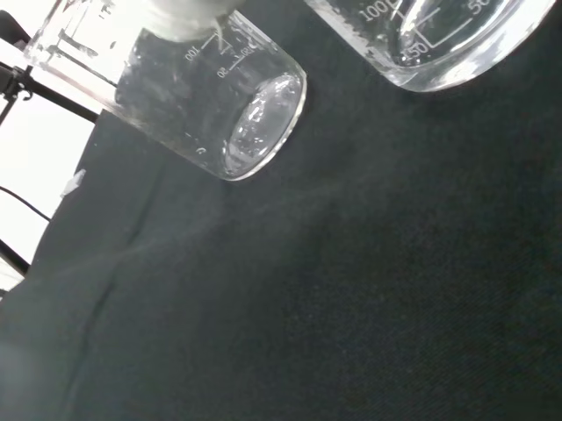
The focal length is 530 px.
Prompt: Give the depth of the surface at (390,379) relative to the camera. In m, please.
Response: 0.129 meters.

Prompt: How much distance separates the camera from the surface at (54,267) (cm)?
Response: 41.8 centimeters.

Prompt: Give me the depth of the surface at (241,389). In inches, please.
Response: 6.7 inches.

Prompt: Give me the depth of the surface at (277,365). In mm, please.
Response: 162 millimeters.

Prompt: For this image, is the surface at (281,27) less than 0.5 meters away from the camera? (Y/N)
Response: Y.

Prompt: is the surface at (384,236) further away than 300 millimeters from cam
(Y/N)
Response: N.

